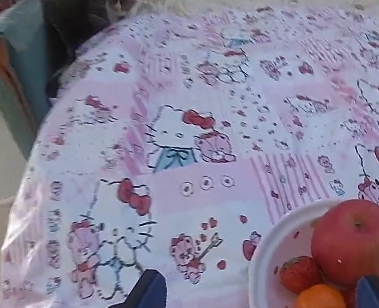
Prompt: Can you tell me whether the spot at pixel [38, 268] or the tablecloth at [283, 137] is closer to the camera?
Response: The spot at pixel [38, 268].

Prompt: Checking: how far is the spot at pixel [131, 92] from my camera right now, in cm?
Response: 43.8 cm.

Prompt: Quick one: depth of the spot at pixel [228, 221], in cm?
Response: 29.6 cm.

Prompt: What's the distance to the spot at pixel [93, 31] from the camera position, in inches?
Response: 31.9 in.

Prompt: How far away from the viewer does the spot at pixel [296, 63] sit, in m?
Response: 0.521 m.

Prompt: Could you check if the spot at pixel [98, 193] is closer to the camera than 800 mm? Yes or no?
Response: Yes.

